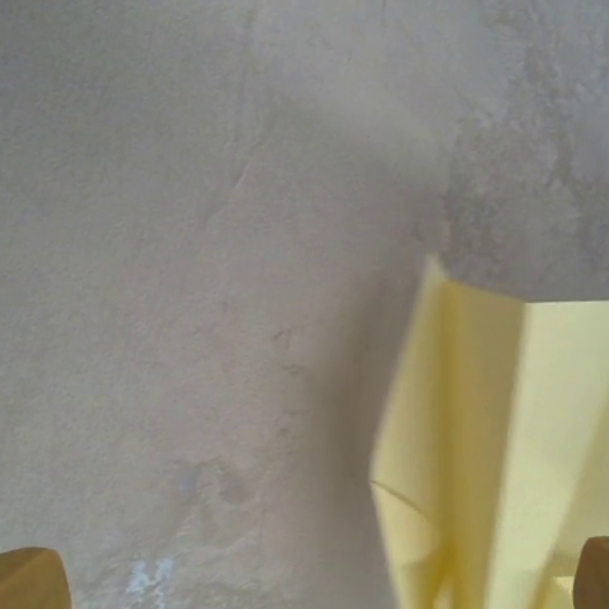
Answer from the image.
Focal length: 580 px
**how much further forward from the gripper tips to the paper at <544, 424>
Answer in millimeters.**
roughly 89 mm

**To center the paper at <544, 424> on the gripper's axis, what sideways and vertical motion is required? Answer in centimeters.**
7.3 cm right / 3.0 cm down

